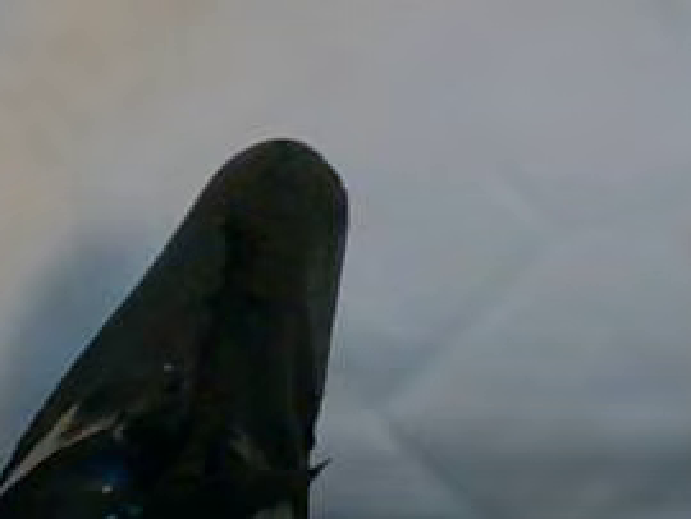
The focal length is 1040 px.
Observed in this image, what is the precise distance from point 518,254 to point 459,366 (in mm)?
42

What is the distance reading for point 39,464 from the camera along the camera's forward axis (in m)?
0.066

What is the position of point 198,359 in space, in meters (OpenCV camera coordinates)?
(-0.009, 0.006, 0.069)

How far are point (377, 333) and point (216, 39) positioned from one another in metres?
0.172

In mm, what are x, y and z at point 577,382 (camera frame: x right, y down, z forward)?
(75, 40, 338)

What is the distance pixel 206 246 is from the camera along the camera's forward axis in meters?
0.080

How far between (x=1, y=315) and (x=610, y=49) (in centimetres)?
25.0

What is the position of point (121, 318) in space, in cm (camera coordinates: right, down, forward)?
(-1.5, 0.4, 7.5)

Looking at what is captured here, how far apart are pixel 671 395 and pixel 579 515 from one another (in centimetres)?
5.2

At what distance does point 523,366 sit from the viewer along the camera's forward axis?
344 millimetres

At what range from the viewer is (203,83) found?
443 millimetres

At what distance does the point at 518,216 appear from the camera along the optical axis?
0.358 m

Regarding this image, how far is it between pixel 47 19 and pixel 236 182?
449mm

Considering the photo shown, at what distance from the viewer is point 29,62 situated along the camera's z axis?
1.590 ft

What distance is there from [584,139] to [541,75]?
0.129ft

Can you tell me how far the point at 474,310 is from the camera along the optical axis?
352mm

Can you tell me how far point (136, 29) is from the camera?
482 millimetres

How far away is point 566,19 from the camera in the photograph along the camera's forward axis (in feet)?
1.337
